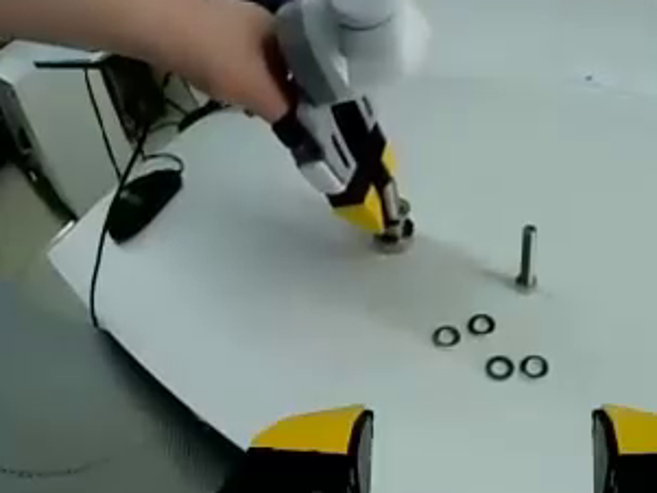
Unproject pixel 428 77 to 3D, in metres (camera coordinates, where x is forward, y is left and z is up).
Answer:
(0.610, -0.134, 0.238)

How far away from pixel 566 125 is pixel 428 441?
0.385m

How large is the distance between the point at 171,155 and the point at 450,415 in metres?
0.504

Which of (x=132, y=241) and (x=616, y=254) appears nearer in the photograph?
(x=616, y=254)

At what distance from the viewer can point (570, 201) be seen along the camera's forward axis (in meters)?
0.374

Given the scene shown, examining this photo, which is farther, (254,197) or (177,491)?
(254,197)

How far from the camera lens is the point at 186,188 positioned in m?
0.541

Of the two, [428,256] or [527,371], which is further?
[428,256]

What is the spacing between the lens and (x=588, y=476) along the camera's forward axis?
21.6 centimetres

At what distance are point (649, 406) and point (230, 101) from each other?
0.323 m

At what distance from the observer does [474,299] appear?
0.330m

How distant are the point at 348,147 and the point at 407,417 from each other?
0.594 ft

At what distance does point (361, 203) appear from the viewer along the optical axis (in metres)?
0.320

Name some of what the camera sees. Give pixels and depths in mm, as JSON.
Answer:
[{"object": "thick stud", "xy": [389, 223], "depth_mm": 368}]

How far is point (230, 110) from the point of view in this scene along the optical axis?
66.9 centimetres

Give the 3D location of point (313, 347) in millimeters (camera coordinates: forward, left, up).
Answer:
(338, 13, -74)

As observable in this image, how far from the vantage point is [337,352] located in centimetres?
33.1

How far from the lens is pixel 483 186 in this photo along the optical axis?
41.7 cm
